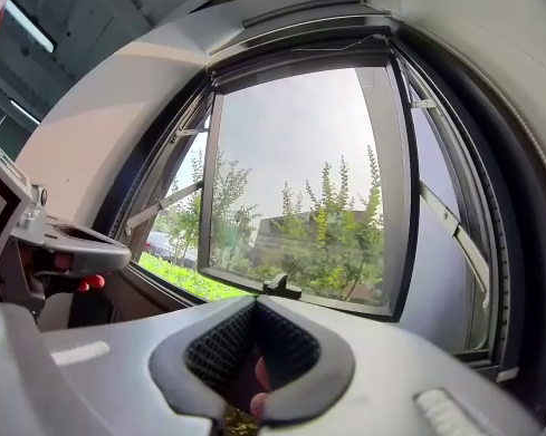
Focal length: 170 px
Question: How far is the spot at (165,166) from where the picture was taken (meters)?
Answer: approx. 0.467 meters

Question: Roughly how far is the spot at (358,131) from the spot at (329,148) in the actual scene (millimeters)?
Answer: approx. 105 millimeters

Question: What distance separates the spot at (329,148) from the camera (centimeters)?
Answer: approx. 48.7 centimeters

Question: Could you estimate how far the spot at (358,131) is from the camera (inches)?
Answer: approx. 17.9 inches

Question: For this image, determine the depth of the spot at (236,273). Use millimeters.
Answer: approx. 605 millimeters

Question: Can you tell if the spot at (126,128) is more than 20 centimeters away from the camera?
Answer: yes

